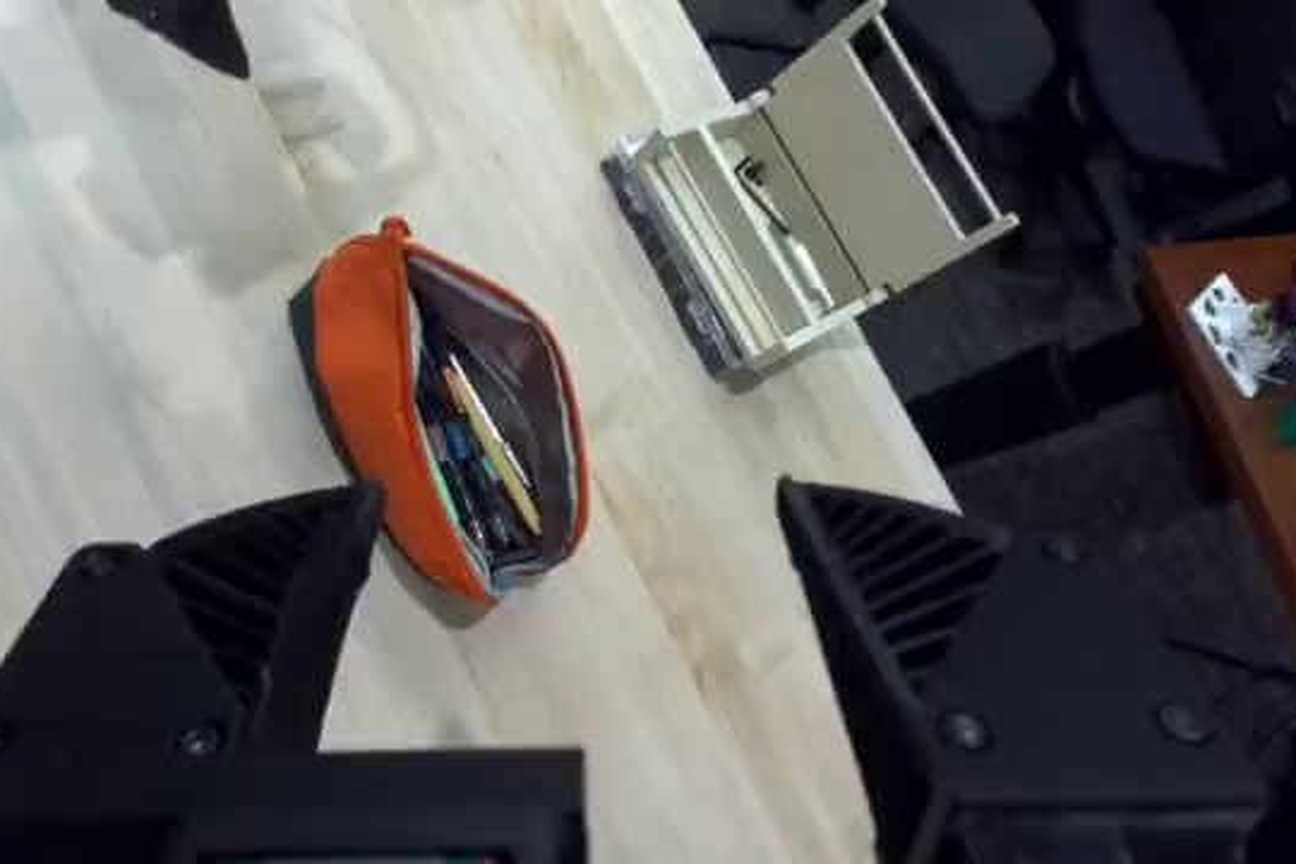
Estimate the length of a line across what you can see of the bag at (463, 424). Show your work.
Actual size: about 21.8 cm
Endpoints: (350, 241), (552, 567)
Size in pixels = sqrt((552 - 350)^2 + (567 - 241)^2) = 384 px
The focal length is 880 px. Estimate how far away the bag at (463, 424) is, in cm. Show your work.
Depth = focal length * actual size / size in pixels = 880 * 21.8 / 384 = 50.0 cm
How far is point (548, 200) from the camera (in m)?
0.649
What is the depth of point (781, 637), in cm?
62.2
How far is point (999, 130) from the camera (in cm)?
257.9
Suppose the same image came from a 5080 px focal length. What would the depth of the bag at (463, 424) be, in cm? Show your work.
Depth = focal length * actual size / size in pixels = 5080 * 21.8 / 384 = 288.4 cm
